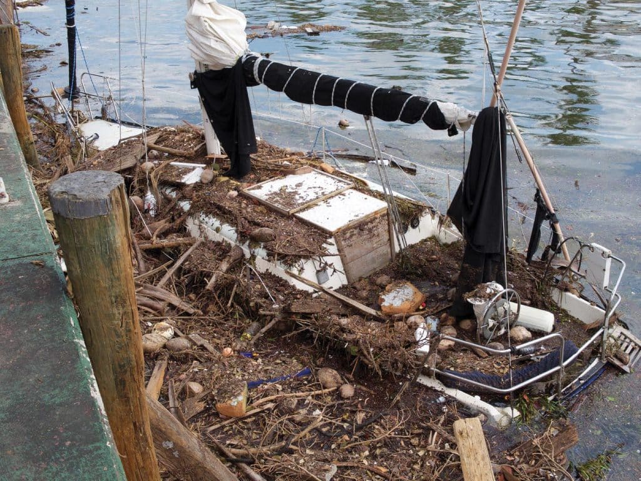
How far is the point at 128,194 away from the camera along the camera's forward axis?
9.55 metres

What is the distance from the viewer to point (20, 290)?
3064mm

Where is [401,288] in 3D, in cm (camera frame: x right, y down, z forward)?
(103, 61, 731)

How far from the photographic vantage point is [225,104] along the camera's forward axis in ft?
28.8

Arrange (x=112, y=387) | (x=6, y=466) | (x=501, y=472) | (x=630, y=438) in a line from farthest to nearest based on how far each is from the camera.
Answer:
(x=630, y=438)
(x=501, y=472)
(x=112, y=387)
(x=6, y=466)

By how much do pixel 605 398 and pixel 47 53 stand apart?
25.6 m

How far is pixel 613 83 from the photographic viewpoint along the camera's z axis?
797 inches

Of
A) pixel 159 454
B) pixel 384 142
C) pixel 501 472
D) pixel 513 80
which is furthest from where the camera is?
pixel 513 80

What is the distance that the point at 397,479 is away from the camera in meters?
4.98

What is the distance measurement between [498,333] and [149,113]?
14127 mm

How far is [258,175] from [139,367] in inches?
245

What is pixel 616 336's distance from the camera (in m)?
7.07

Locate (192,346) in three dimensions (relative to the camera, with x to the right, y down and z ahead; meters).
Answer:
(-1.43, 1.18, 6.40)

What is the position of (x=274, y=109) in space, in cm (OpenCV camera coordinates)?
(-143, -404, 1781)

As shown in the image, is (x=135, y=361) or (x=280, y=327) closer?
(x=135, y=361)

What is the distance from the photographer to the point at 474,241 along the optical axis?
651 centimetres

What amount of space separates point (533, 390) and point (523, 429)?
522 millimetres

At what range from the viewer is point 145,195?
30.7 feet

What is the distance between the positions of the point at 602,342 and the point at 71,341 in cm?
575

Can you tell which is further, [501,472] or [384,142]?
[384,142]

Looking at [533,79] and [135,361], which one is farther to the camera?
[533,79]

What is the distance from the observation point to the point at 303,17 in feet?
101

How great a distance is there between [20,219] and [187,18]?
18.0 feet
